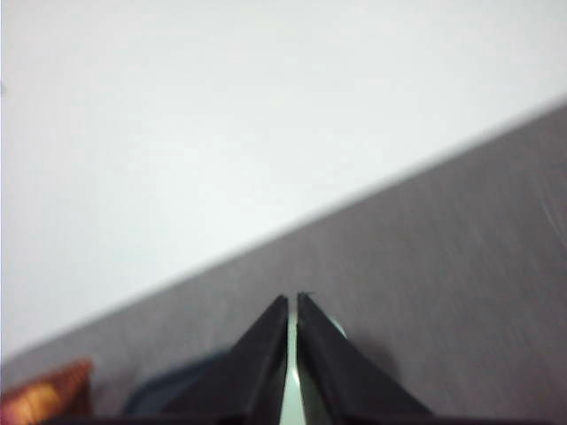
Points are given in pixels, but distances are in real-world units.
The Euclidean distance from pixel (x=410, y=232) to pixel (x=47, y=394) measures 18.7 inches.
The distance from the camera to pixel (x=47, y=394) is 18.4 inches.
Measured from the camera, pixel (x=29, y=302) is 35.1 inches away.
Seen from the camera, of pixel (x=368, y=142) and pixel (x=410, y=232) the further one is pixel (x=368, y=142).
